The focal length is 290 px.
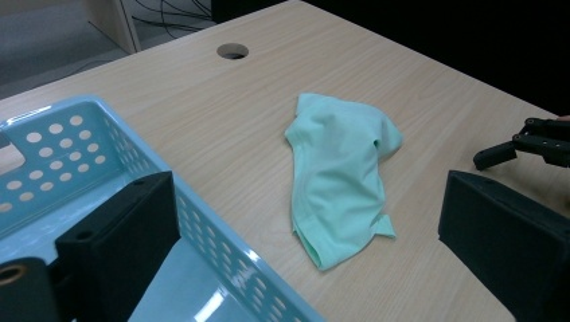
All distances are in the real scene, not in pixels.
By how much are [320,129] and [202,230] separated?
16.6cm

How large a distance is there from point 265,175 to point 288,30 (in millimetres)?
329

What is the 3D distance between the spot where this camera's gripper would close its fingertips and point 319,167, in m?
0.156

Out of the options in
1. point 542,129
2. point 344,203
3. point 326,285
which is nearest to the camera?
point 326,285

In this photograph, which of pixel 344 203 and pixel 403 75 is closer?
pixel 344 203

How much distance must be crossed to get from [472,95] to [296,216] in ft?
1.173

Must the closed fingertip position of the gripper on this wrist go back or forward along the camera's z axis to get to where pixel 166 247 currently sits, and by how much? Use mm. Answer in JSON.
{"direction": "back", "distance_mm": 26}

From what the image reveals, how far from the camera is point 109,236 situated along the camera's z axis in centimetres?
6.0

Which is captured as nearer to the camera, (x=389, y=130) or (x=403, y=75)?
(x=389, y=130)

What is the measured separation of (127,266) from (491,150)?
1.197 ft

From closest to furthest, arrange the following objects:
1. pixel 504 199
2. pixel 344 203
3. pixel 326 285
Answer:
pixel 504 199
pixel 326 285
pixel 344 203

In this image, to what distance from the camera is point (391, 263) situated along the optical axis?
25.2 cm

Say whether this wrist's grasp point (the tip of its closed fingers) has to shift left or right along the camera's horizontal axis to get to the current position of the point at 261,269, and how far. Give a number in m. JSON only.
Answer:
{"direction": "left", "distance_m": 0.023}

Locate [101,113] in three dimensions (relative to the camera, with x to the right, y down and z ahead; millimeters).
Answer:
(-146, -38, 232)

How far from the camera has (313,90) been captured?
40.6 centimetres

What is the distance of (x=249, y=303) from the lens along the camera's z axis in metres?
0.206

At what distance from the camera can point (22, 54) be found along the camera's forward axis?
60.24 inches

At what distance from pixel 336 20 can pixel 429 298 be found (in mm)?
501

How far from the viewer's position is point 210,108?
1.184 feet

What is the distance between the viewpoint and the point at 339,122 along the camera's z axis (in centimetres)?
28.6

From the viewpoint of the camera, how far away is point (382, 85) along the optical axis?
431 millimetres

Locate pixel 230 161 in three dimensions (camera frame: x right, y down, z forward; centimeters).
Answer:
(-5.6, 0.1, 30.8)

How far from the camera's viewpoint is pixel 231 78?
406mm

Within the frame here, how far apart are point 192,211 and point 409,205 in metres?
0.214

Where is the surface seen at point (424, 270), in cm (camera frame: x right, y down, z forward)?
(12.2, 9.5, 25.0)

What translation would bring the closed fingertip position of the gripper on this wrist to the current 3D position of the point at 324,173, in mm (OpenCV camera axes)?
(26, 5, 147)
